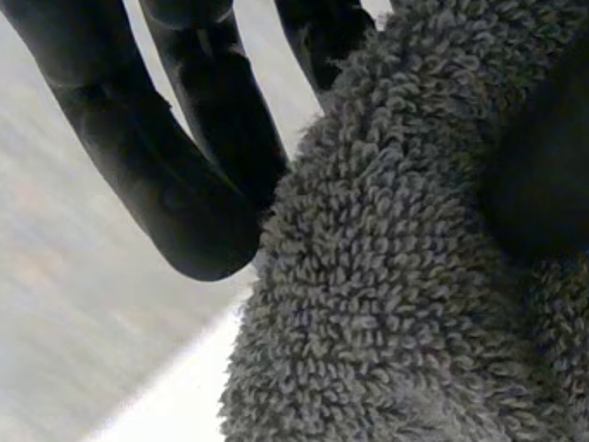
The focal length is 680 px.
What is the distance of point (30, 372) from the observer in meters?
0.605

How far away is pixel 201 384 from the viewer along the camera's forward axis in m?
0.575

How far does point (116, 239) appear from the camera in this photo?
60.8cm

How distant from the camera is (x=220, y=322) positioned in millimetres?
647

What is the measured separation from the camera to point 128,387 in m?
0.635

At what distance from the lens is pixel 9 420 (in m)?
0.608

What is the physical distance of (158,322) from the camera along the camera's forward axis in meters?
0.633

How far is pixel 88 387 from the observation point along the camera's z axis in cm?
62.4

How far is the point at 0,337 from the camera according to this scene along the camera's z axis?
0.593 m
